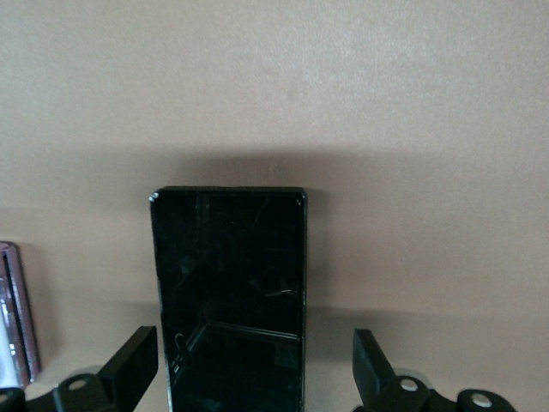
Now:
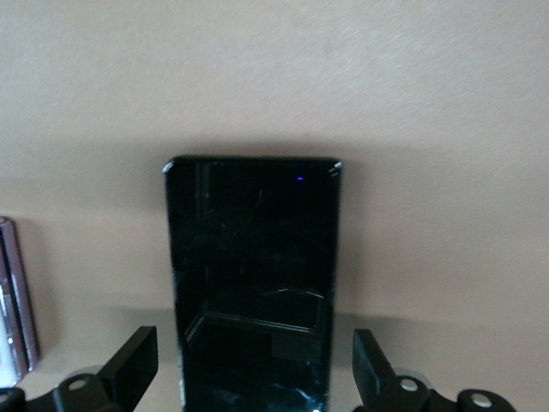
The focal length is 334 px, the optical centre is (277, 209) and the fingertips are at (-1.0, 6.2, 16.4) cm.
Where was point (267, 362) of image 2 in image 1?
[248, 370]
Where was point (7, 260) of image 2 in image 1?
[10, 280]
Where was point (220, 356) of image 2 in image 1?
[204, 365]
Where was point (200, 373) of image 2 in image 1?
[185, 383]
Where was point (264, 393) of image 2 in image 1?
[246, 399]
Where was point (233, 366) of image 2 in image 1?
[216, 374]
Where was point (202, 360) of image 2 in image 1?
[188, 370]
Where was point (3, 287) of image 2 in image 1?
[6, 303]
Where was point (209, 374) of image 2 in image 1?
[194, 384]
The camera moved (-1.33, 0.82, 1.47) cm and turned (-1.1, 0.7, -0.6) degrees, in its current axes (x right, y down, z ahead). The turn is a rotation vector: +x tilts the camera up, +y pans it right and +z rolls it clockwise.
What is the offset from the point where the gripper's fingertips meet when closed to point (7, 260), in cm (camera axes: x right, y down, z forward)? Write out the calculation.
Same point in image 1: (10, 280)
Lens distortion: small, but there's too little parallax to triangulate reliably
Depth by eye ≈ 15.2 cm
Right of the camera = (x - centre x) · depth / focal length = (7 - 277) · 15.2 / 334 = -12.3 cm
Down from the camera = (y - centre y) · depth / focal length = (260 - 209) · 15.2 / 334 = 2.3 cm
From the fingertips = (right, down, depth) - fingertips = (-12.3, 2.3, 15.2) - (-1.0, 6.2, 16.4) = (-11.3, -3.9, -1.2) cm
Would the fingertips close on that exact spot? no
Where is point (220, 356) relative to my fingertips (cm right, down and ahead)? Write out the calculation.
Same point in image 1: (204, 365)
Lens distortion: small
Without the rotation = (204, 365) rotated by (1.1, -0.7, 0.6) degrees = (199, 357)
Disparity in x = 199 - 220 = -21 px
Pixels from centre = 199 - 277 = -78 px
Depth = (focal length · move right - pixels from centre · move ahead) / disparity = (334 · (-1.33) - (-78) · 1.47) / (-21) = (-444.22 - (-114.66)) / (-21) = -329.56 / (-21) = 15.7 cm
Right of the camera = (x - centre x) · depth / focal length = (220 - 277) · 15.7 / 334 = -2.7 cm
Down from the camera = (y - centre y) · depth / focal length = (356 - 209) · 15.7 / 334 = 6.9 cm
From the fingertips = (right, down, depth) - fingertips = (-2.7, 6.9, 15.7) - (-1.0, 6.2, 16.4) = (-1.7, 0.7, -0.7) cm
Would the fingertips close on that exact spot? yes
